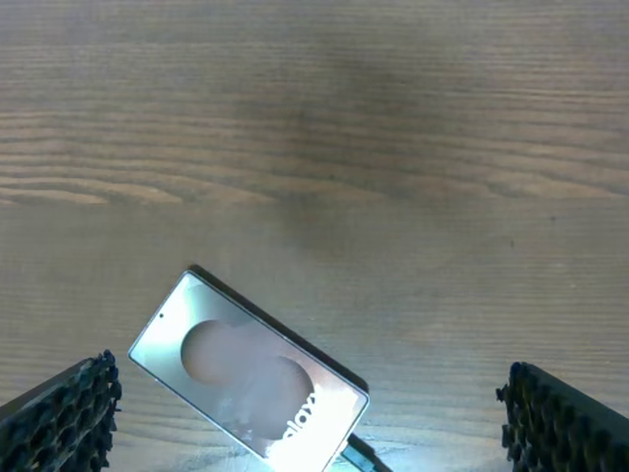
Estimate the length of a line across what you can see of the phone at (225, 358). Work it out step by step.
True size ≈ 16.2 cm
Opposite edges: (158, 310), (345, 443)
Apparent size = √((345 − 158)² + (443 − 310)²) = 229 px
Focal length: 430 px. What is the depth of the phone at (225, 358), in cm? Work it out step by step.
Distance = focal length × true size ÷ apparent size = 430 × 16.2 ÷ 229 = 30.4 cm
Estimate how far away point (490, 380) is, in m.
0.305
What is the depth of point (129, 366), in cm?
31.2
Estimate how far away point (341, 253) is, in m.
0.324
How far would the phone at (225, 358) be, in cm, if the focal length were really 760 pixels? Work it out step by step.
Distance = focal length × true size ÷ apparent size = 760 × 16.2 ÷ 229 = 53.8 cm
